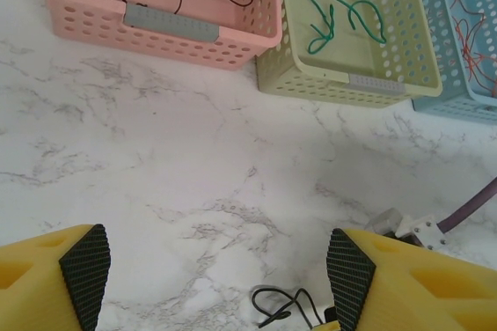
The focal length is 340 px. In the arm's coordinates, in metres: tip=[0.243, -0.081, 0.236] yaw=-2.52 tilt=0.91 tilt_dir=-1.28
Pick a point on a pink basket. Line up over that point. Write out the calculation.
Pink basket: at (174, 20)
Spot straight below the gripper: (116, 251)
Offset right in the image ≈ 0.015 m
Offset up in the image ≈ 0.180 m
Image right, in the arm's axes = (cos(yaw), sin(yaw)) = (cos(-2.52), sin(-2.52)) = (-0.813, -0.582)
Image up, in the arm's axes = (-sin(yaw), cos(yaw)) = (0.582, -0.813)
Move = offset right * image right + offset up * image up = 0.015 * (-0.813, -0.582) + 0.180 * (0.582, -0.813) = (0.093, -0.155) m
Target = tip + move = (0.243, -0.081) + (0.093, -0.155) = (0.336, -0.236) m
Distance to move = sqrt(0.093^2 + (-0.155)^2) = 0.181 m
Lined up before moving (within 0.02 m)? 0.181 >= 0.02, so no
